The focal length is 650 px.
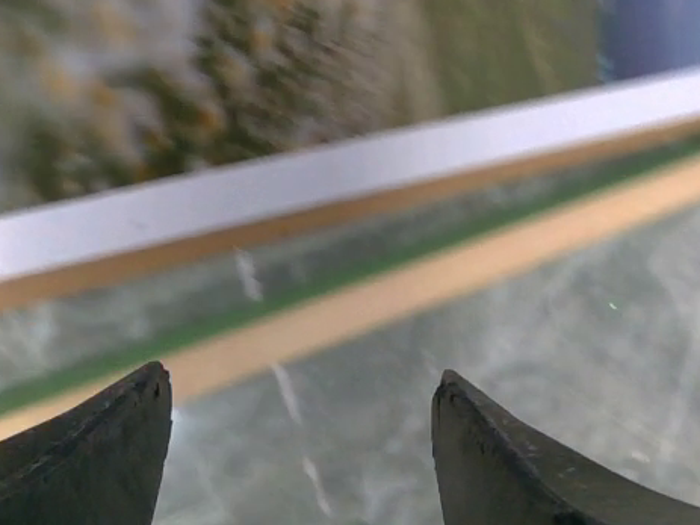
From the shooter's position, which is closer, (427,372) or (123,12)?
(123,12)

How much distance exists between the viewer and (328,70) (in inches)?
7.75

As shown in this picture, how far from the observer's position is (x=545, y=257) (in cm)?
22.2

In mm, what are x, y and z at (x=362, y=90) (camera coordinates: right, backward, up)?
(3, -202, 52)

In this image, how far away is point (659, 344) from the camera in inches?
10.89

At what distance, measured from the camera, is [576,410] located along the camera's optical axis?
26.9 centimetres

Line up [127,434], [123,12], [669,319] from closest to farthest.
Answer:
[127,434] → [123,12] → [669,319]

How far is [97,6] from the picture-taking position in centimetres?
17.2

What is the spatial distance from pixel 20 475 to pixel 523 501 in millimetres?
64

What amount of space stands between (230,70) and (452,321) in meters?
0.12

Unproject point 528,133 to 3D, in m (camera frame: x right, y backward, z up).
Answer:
(0.060, -0.225, 0.043)

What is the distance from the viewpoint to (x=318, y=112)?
19.8 cm

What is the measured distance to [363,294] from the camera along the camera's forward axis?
0.20 meters

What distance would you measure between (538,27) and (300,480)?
0.570ft

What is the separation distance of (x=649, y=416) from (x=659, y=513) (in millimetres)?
239

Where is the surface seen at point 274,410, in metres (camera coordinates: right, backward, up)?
(-0.026, -0.220, -0.051)

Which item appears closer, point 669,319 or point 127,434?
point 127,434

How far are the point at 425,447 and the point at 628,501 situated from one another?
176 mm

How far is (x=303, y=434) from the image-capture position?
0.23m

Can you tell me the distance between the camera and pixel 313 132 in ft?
0.65

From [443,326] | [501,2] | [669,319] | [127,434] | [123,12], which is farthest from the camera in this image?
[669,319]

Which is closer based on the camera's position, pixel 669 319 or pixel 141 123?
pixel 141 123

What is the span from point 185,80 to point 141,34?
16 mm
